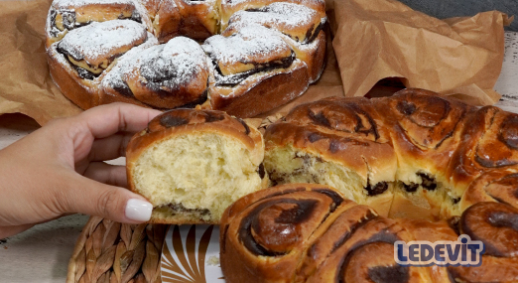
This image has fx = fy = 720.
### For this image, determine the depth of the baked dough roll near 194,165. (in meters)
About 0.479 meters

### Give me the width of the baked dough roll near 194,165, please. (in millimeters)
About 90 millimeters

